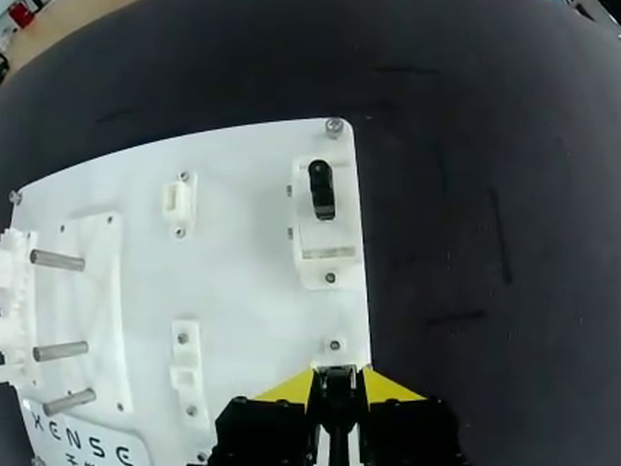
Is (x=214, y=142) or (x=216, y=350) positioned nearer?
(x=216, y=350)

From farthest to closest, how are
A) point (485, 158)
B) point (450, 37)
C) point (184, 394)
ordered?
point (450, 37)
point (485, 158)
point (184, 394)

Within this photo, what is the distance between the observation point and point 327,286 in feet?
0.470

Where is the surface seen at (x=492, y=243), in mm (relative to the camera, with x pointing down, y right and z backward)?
(4, 102, -152)

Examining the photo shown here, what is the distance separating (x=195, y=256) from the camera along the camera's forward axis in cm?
15.3

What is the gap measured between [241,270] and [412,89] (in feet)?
0.498

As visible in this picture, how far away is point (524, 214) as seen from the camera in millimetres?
154

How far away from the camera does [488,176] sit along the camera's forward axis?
161mm

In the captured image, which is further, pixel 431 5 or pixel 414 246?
pixel 431 5

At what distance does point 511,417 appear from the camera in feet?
0.423

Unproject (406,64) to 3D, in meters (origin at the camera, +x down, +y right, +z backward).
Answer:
(-0.118, 0.062, -0.181)

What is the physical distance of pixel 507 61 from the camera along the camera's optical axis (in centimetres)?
18.1

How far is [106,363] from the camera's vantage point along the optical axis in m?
0.139

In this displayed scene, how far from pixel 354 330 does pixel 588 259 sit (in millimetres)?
169

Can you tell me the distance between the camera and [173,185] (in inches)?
5.83

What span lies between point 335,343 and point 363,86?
0.501ft

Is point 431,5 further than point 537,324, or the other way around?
point 431,5

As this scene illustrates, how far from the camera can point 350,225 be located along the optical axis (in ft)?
0.424

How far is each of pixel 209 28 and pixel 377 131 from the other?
0.170 metres

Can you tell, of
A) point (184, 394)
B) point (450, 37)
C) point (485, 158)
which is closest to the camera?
point (184, 394)

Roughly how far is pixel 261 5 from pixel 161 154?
15.5 cm

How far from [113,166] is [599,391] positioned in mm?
374

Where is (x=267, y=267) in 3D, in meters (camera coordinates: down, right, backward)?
(0.017, -0.021, -0.149)
